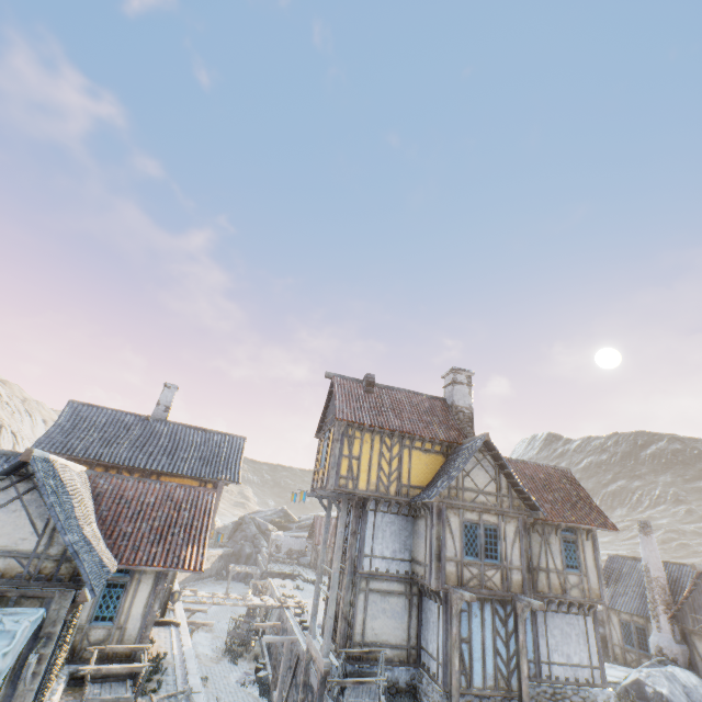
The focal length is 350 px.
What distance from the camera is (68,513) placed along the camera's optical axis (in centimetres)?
949

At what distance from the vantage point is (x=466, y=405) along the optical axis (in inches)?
792

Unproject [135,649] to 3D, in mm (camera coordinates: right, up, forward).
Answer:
(-7378, -10232, 12016)

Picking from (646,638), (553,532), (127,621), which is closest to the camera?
(127,621)

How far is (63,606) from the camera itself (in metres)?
8.55

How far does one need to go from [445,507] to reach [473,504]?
127 centimetres

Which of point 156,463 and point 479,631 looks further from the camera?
point 156,463

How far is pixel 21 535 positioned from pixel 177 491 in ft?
25.0

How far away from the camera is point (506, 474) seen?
15.4 m

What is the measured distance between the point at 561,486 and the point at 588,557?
3289 millimetres

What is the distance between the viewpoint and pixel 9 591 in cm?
820

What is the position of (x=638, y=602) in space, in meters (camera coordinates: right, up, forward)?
(17.51, -15.31, 21.34)

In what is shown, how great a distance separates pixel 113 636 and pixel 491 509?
14.9 m

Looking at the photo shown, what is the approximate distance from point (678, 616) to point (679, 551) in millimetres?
62707

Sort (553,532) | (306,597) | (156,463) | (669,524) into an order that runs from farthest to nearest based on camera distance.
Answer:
(669,524)
(306,597)
(156,463)
(553,532)

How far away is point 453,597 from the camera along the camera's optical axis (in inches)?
505

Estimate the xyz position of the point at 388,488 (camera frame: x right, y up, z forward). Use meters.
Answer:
(1.70, -6.18, 15.77)

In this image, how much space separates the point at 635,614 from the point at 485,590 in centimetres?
1556

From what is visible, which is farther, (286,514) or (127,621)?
(286,514)

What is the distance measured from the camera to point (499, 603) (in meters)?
13.6

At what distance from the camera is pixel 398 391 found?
2011 centimetres

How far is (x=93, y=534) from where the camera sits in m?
11.9

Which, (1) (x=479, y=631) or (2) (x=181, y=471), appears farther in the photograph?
(2) (x=181, y=471)
